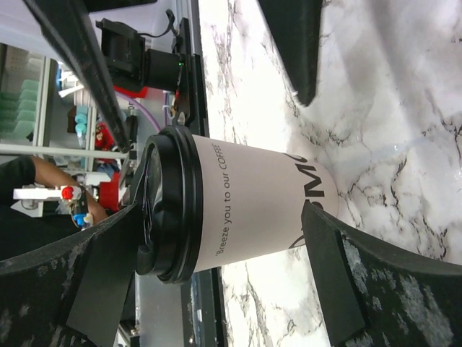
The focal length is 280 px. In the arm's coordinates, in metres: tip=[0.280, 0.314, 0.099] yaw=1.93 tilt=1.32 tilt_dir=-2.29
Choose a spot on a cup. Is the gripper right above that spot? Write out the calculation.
Cup: at (221, 202)
Where the gripper would land: (221, 212)
Gap right in the picture ~ 0.012 m
Gap up in the picture ~ 0.004 m
Picture right, in the arm's axes = (cos(yaw), sin(yaw)) = (cos(1.93), sin(1.93)) = (-0.352, 0.936)
Picture up, in the arm's axes = (-sin(yaw), cos(yaw)) = (-0.936, -0.352)
Move = gap right * picture right + gap up * picture up = 0.012 * (-0.352, 0.936) + 0.004 * (-0.936, -0.352) = (-0.008, 0.010) m
Goal = tip + move = (0.280, 0.314) + (-0.008, 0.010) = (0.272, 0.324) m
Distance to move = sqrt((-0.008)**2 + 0.010**2) = 0.013 m
Lined up (within 0.02 m)? 0.013 < 0.02, so yes
